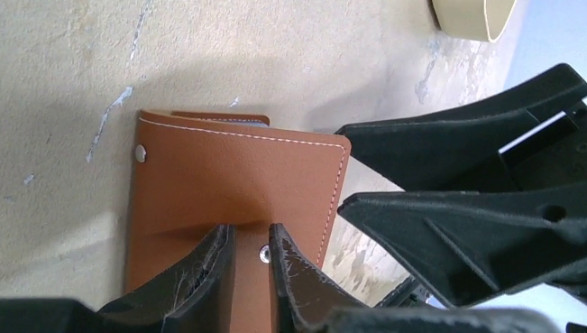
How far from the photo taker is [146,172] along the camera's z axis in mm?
142

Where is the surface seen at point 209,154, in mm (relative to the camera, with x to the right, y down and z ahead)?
(-31, -4, 143)

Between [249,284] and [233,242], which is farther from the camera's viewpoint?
[249,284]

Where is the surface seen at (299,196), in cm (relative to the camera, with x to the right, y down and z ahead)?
(0.2, 1.2, 16.1)

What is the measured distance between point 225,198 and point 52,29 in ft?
0.264

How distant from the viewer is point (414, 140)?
204 mm

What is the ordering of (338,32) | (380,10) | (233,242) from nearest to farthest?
(233,242) < (338,32) < (380,10)

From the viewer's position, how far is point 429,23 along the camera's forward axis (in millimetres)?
328

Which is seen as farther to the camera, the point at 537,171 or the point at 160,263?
the point at 537,171

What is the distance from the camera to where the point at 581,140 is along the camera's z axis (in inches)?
7.35

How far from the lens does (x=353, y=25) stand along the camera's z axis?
23.9 cm

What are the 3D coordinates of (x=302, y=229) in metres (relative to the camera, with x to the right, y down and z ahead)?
(0.004, 0.027, 0.168)

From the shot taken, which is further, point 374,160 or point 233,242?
point 374,160

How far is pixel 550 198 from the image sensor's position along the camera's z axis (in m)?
0.158

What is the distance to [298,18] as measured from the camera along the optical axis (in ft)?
0.645

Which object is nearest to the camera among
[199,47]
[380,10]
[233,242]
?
[233,242]

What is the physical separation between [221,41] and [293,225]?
0.275ft

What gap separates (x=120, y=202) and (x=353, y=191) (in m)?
0.197

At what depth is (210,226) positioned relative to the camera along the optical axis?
151 millimetres

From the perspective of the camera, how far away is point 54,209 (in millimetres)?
127

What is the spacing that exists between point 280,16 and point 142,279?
13.4cm

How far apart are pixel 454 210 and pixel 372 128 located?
0.193 feet

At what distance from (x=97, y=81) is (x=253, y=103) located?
0.079 metres
